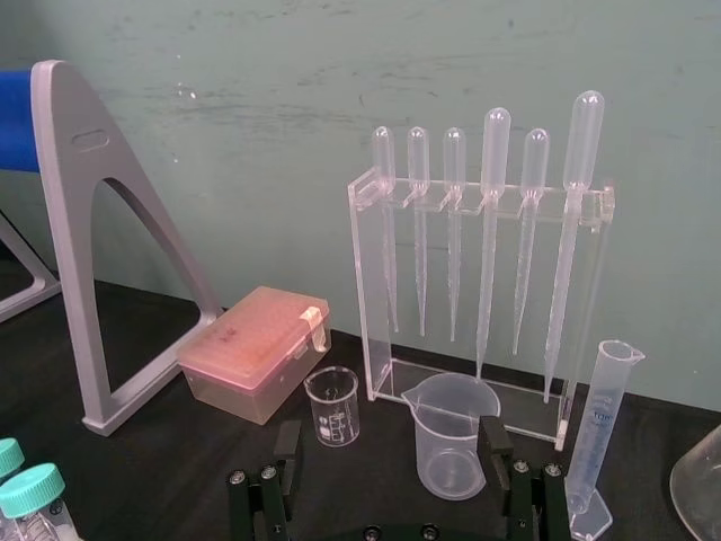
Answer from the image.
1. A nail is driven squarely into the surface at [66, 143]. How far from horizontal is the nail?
0°
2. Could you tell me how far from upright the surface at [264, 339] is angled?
89°
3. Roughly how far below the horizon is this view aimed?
30°
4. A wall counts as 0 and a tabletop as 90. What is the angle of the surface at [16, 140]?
14°
